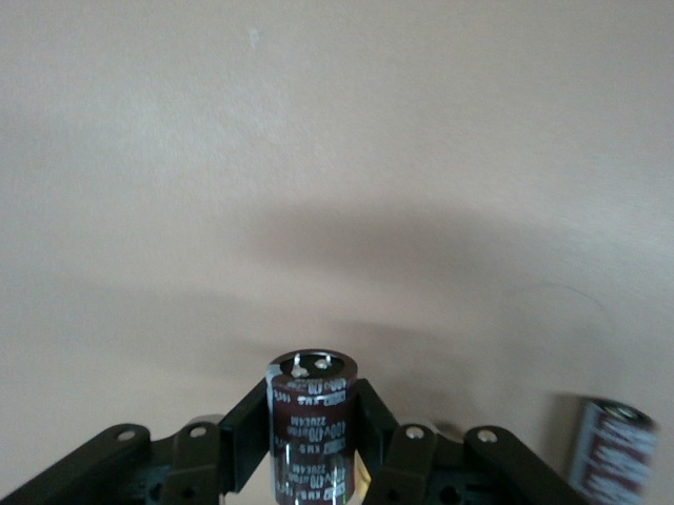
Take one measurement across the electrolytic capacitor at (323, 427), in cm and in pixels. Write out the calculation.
Physical size ~ 2.5 cm
Endpoints: (270, 427), (353, 427)
Apparent size = 353 - 270 = 83 px
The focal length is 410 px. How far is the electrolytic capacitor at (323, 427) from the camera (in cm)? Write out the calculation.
Depth = focal length * physical size / apparent size = 410 * 2.5 / 83 = 12.3 cm
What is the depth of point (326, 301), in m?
0.22
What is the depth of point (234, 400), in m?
0.23
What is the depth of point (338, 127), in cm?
20.4
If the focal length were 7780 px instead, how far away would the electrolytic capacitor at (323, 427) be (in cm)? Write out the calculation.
Depth = focal length * physical size / apparent size = 7780 * 2.5 / 83 = 234.3 cm
